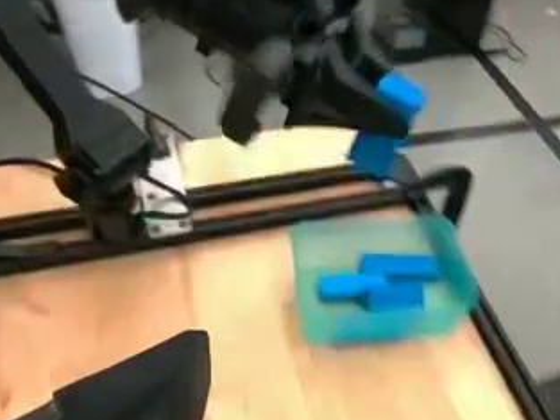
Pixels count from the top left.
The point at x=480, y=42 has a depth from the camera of 267 cm.
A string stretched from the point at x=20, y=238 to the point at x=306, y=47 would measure 49 cm.
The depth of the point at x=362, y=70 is 39 cm.
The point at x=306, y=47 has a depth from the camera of 34 cm.
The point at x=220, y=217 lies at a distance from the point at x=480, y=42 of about 234 cm.
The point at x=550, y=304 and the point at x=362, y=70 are 152 cm apart.
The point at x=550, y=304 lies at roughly 166 cm from the camera.
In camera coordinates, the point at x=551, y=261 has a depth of 178 cm.
